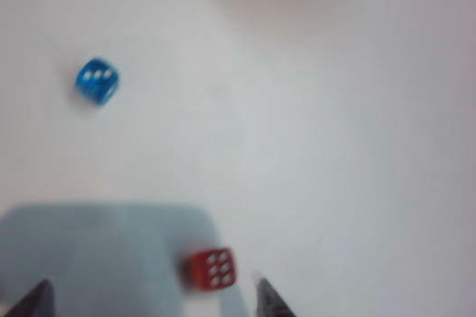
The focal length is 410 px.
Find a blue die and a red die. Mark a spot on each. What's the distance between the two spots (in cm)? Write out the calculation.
Blue die: pixel (97, 78), depth ~ 14.1 cm
Red die: pixel (211, 267), depth ~ 13.2 cm
Offset in the image plane ~ 7.3 cm
Depth offset = 14.1 - 13.2 = 0.9 cm
Straight-line distance = sqrt(offset in the image plane**2 + depth offset**2) = sqrt(7.3**2 + 0.9**2) = 7.4 cm
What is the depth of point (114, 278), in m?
0.133
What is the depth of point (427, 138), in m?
0.180
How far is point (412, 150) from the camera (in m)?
0.176
